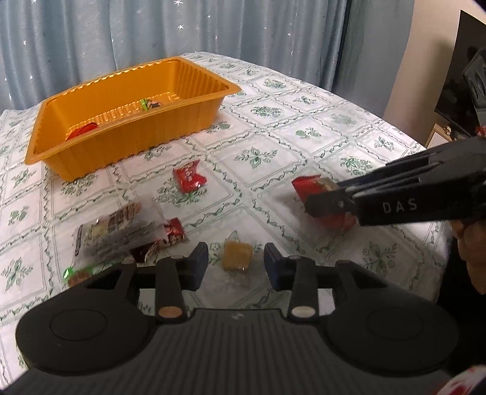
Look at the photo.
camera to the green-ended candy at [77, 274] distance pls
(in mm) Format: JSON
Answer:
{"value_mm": 136}
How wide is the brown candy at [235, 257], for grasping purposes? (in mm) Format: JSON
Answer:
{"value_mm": 23}
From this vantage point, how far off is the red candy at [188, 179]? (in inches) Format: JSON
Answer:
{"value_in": 8.5}
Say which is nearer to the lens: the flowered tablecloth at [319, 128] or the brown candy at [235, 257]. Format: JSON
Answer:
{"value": "brown candy"}
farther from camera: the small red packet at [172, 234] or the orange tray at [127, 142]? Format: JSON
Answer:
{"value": "orange tray"}
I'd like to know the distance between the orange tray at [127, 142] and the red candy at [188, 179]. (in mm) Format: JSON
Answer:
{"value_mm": 95}
